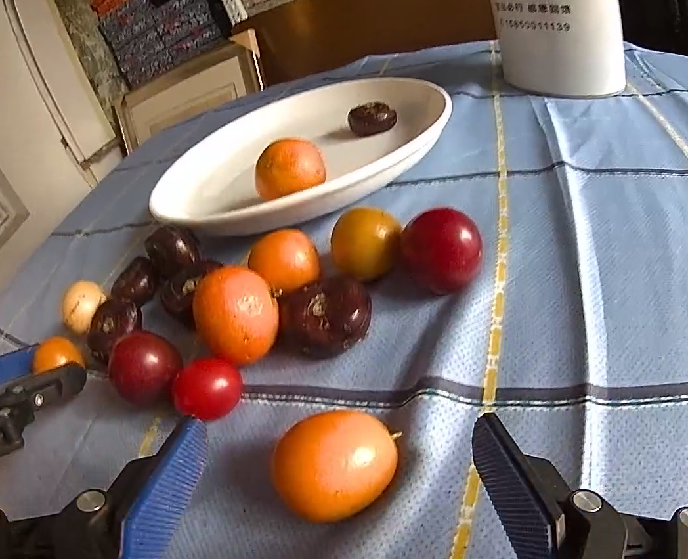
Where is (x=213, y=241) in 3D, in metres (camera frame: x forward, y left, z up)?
(0.291, 0.097, 0.029)

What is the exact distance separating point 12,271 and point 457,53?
138.2 centimetres

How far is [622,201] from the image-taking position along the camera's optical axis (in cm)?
19.5

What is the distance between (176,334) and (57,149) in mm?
1424

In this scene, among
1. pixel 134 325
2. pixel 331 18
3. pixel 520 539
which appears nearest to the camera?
pixel 520 539

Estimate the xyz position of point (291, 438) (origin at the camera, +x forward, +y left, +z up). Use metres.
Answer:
(0.119, 0.017, -0.050)

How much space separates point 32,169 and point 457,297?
1.505 meters

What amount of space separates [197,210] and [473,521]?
295mm

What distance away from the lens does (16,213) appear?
1.048 metres

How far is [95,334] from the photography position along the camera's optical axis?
22.3cm

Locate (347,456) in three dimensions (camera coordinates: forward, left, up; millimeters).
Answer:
(112, -1, -52)

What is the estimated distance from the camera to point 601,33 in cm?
26.8

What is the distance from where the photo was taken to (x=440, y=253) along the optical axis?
0.169m

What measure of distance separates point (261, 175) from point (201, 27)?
4.358 ft

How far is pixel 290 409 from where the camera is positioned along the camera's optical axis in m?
0.164

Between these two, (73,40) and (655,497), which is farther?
(73,40)

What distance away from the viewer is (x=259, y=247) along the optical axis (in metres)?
0.202

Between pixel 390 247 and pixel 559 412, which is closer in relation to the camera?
pixel 559 412

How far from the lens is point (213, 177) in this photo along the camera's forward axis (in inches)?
14.45

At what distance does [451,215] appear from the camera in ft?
0.565

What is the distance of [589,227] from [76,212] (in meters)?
0.642

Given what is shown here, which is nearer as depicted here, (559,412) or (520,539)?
(520,539)

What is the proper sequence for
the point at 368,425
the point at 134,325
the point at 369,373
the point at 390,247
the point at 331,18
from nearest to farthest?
the point at 368,425 → the point at 369,373 → the point at 390,247 → the point at 134,325 → the point at 331,18
